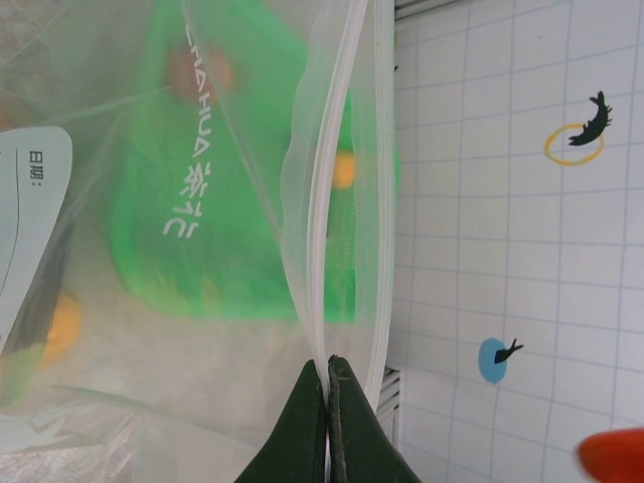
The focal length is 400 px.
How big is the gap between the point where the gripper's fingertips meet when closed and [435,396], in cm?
77.4

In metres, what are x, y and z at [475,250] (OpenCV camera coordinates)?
(0.285, 0.012, 0.725)

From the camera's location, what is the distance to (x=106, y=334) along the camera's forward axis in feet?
1.11

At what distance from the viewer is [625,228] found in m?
0.59

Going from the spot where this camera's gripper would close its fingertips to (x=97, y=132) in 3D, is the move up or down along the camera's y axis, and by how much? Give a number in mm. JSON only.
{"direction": "up", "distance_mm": 125}

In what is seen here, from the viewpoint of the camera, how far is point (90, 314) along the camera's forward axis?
1.074 ft

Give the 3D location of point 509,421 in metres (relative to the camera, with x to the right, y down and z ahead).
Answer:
(0.340, 0.320, 0.704)

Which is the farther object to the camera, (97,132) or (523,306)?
(523,306)

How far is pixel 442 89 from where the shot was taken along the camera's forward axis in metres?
0.75

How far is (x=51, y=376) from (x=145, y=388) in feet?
0.28

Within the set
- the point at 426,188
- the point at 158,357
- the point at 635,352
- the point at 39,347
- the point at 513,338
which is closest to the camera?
the point at 39,347

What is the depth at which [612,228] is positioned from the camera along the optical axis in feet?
1.98

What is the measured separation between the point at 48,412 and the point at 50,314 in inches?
3.10

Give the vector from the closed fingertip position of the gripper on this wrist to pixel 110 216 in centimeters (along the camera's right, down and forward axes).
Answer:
(-17.9, -5.5, 23.5)

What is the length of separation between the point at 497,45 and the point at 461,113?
124 mm

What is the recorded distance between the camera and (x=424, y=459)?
80.4 cm

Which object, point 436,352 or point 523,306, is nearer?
point 523,306

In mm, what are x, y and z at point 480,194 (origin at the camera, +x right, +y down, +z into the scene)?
(290, -88, 715)

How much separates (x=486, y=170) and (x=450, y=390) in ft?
1.39

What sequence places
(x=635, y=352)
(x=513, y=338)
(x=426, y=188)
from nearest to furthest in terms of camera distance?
(x=635, y=352), (x=513, y=338), (x=426, y=188)

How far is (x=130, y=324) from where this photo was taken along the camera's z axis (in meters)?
0.35

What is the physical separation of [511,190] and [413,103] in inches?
10.18

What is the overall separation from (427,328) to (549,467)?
30.5 cm

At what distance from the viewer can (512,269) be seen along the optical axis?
68.9cm

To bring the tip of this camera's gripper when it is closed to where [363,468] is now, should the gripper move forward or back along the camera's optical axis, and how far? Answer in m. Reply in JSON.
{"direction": "back", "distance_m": 0.042}

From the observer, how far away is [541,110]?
0.65 meters

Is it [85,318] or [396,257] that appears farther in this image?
[396,257]
